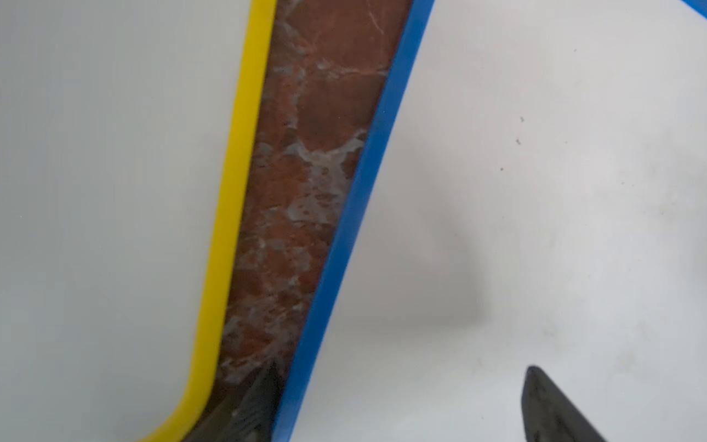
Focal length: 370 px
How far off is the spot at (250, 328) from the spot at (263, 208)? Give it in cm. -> I'd say 3.0 centimetres.
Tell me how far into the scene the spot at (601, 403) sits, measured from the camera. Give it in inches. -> 5.0 inches or so.
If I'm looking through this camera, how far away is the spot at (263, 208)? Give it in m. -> The spot at (263, 208) sits about 0.100 metres away.
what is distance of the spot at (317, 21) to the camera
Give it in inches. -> About 3.8 inches from the camera.
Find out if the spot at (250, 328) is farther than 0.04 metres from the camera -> Yes.
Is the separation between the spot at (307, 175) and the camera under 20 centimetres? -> Yes.
